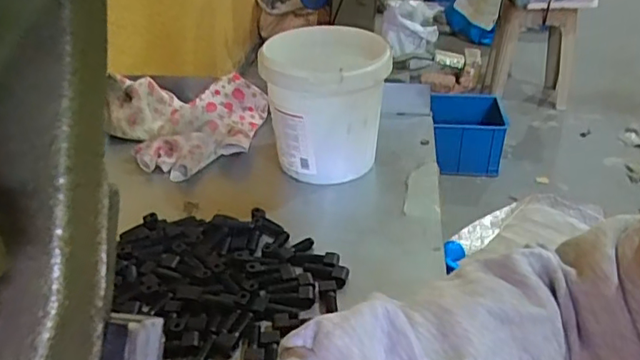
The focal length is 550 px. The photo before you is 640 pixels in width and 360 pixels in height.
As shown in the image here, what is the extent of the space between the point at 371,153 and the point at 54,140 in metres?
0.434

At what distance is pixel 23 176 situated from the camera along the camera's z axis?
11.8cm

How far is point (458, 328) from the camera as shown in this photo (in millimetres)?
279

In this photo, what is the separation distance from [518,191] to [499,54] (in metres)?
0.866

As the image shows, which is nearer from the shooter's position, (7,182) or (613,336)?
(7,182)

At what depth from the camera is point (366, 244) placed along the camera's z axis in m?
0.466

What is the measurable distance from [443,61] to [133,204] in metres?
2.519

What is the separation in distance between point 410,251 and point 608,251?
7.00 inches

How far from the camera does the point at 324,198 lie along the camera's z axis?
0.523 m

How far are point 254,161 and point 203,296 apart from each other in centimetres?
21.1

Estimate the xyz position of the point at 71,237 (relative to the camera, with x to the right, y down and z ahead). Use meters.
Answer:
(-0.054, 0.013, 0.119)

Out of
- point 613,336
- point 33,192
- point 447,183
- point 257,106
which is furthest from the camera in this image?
point 447,183

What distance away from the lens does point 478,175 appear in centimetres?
202.1

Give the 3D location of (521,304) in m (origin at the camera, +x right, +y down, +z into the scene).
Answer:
(0.110, 0.068, 0.297)

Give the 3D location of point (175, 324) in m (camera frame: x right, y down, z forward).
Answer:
(-0.099, 0.099, 0.374)

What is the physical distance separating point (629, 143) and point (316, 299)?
2.287 meters

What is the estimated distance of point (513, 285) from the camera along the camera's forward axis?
313 millimetres

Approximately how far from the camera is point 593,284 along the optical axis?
29.3 cm

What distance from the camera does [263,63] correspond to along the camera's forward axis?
499mm

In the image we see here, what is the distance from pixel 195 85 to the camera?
67.4 cm

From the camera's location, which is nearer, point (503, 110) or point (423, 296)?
point (423, 296)

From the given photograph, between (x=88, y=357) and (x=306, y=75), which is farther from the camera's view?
(x=306, y=75)

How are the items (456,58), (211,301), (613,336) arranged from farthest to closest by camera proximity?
(456,58)
(211,301)
(613,336)
